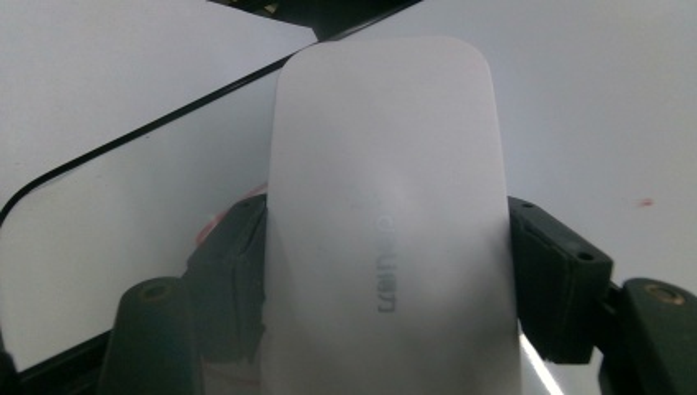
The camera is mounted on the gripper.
I'd like to know the distance between the surface at (326, 249) and the white oblong plastic eraser @ (387, 239).
Answer: 0.6 inches
Compute the depth of the surface at (265, 216) in camera coordinates.
Answer: 3.5 inches
I want to know how far the white oblong plastic eraser @ (387, 239) is from the camera.
Answer: 3.4 inches
Depth reading at the surface at (364, 117)?
Answer: 3.7 inches
Distance from the surface at (265, 216) to the surface at (298, 178)?
Answer: 0.5 inches
How far apart, point to point, are the surface at (426, 262) and the surface at (364, 117)?
Answer: 1.6 inches
Please report the distance between the lens and the surface at (298, 178).
Answer: 3.5 inches
From this vantage point, how far off is the surface at (326, 249)?
Answer: 3.4 inches
